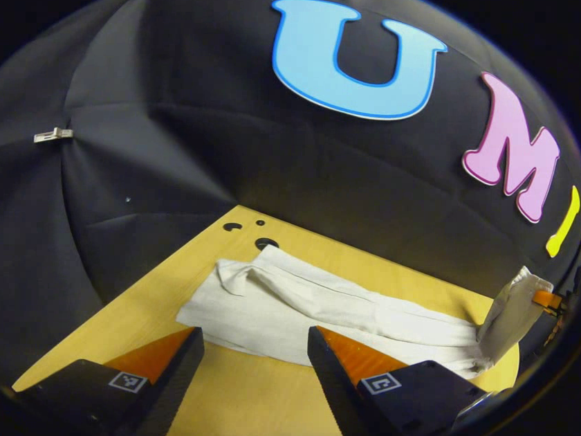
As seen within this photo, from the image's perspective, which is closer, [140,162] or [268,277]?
[268,277]

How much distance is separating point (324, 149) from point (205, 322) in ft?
1.328

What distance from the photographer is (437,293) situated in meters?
0.488

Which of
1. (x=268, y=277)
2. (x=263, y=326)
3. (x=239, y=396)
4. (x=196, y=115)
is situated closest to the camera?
(x=239, y=396)

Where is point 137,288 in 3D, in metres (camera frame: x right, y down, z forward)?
(-0.234, 0.123, 0.267)

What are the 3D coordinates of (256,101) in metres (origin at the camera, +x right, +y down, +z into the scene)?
(-0.059, -0.265, 0.382)

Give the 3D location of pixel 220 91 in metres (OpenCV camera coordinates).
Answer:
(-0.134, -0.305, 0.377)

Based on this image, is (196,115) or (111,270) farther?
(111,270)

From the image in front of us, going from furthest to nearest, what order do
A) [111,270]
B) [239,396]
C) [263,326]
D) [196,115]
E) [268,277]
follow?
[111,270] → [196,115] → [268,277] → [263,326] → [239,396]

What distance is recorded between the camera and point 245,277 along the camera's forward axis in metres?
0.367

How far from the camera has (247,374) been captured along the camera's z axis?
0.206 meters

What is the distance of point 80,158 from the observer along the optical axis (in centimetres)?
34.5

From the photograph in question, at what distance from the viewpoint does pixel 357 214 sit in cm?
51.2

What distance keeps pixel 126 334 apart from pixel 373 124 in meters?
0.542

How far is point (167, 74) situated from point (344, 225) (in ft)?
2.001

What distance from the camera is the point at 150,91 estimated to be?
0.375m

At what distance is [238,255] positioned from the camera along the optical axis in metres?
0.434

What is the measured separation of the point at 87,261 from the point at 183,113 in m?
0.554

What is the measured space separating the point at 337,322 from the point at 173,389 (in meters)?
0.313

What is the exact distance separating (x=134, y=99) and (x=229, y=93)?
259mm

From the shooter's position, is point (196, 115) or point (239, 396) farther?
point (196, 115)

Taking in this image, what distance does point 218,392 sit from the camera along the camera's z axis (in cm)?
16.8

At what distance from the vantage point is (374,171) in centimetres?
42.0
